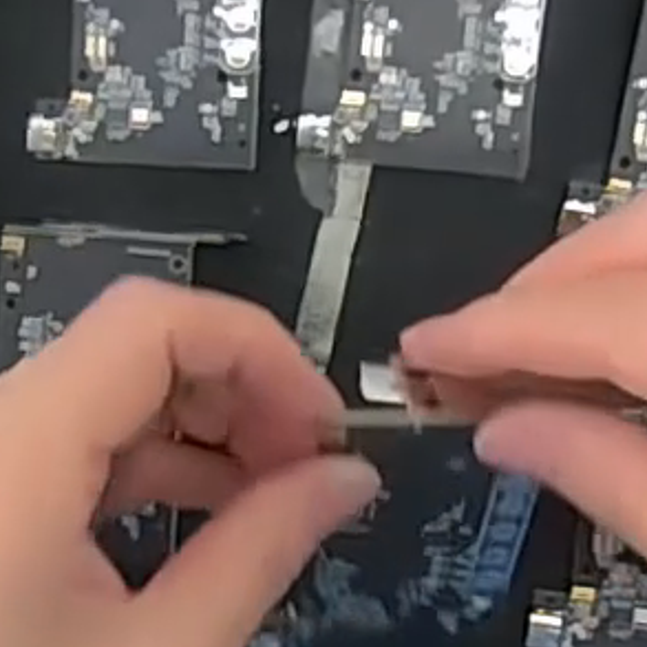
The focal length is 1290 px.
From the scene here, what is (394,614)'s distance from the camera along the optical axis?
30.5 centimetres

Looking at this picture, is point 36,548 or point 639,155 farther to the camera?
point 639,155

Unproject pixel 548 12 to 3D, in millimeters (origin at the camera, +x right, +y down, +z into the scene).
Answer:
(57, -78, 322)

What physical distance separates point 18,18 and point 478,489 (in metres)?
0.17

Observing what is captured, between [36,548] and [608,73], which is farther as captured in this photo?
[608,73]

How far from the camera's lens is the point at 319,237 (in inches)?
13.22

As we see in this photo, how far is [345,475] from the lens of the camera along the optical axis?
254mm

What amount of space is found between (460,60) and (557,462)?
12.1cm

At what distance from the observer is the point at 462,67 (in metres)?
0.32

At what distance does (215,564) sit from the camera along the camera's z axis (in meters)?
0.24

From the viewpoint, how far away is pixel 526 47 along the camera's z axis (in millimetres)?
324

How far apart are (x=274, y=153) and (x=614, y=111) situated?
0.09 metres

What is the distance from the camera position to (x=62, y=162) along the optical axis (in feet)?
1.10

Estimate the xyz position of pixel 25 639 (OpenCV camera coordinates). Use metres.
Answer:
(-0.049, 0.052, 0.217)

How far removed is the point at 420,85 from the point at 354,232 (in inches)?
1.65

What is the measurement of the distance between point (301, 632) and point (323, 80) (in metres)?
0.14

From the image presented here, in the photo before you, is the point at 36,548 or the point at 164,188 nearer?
the point at 36,548

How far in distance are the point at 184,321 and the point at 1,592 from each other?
0.183 feet

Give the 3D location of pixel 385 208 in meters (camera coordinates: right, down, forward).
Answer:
(0.016, -0.030, 0.335)

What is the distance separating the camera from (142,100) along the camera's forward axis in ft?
1.09

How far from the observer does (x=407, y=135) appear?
0.33 m
